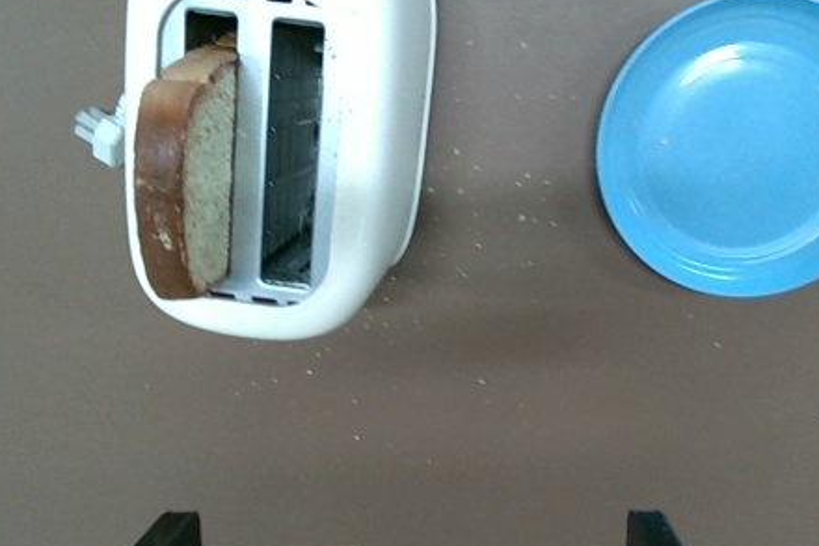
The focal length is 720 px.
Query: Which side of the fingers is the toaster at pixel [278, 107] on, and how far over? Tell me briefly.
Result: Taken left-right from the claw, the toaster at pixel [278, 107] is located 8.1cm left.
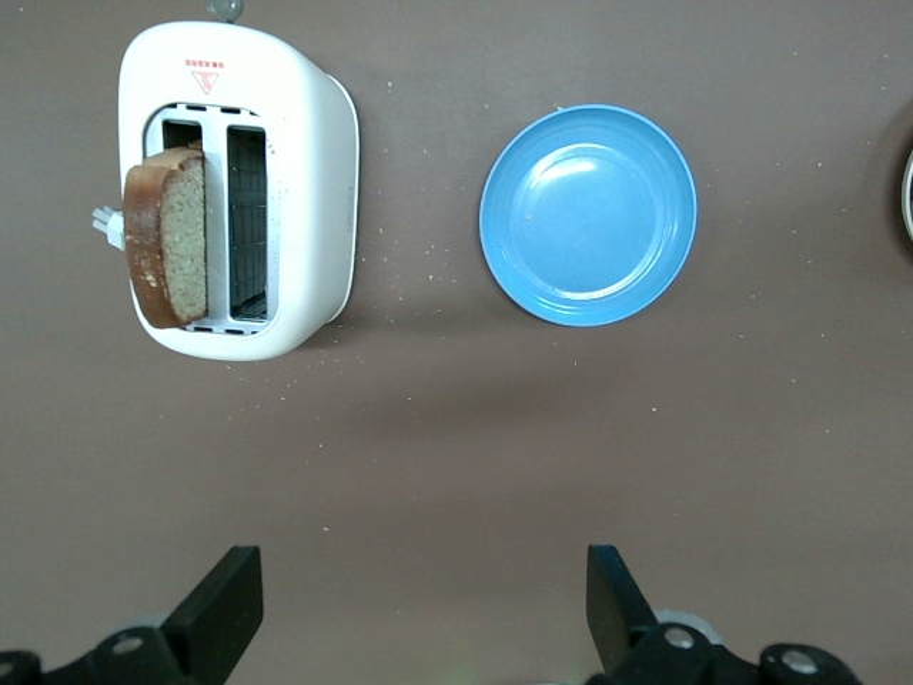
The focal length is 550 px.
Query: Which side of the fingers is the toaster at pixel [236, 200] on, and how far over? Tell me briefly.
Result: Taken left-right from the claw, the toaster at pixel [236, 200] is located 14.7cm left.
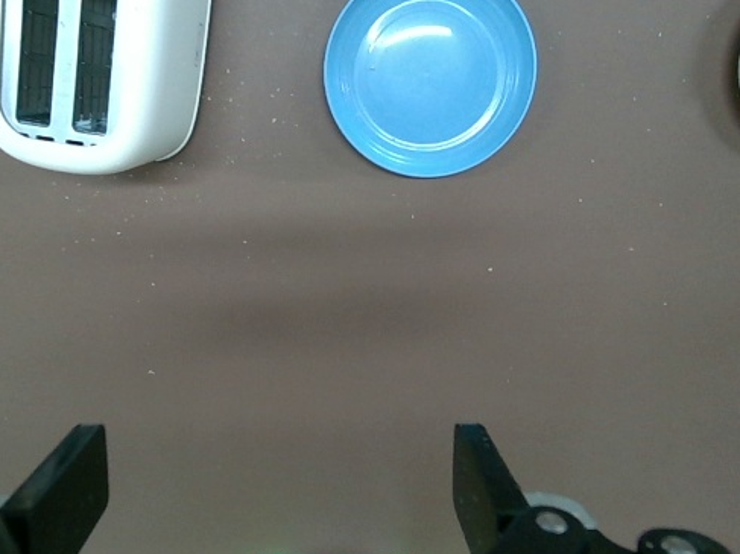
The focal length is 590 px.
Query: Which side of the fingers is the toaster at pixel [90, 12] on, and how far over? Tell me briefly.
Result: Taken left-right from the claw, the toaster at pixel [90, 12] is located 15.8cm left.
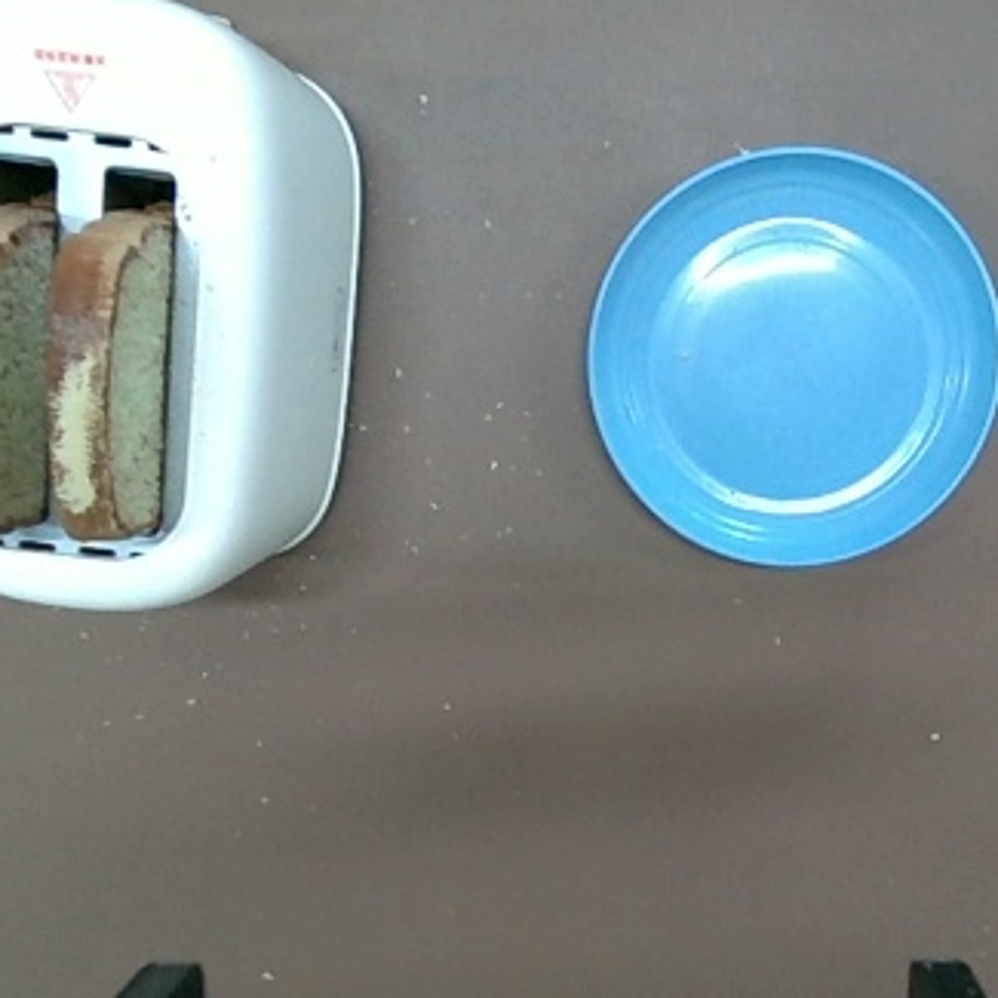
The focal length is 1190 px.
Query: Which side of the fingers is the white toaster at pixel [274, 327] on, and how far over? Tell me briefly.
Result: Taken left-right from the claw, the white toaster at pixel [274, 327] is located 12.5cm left.
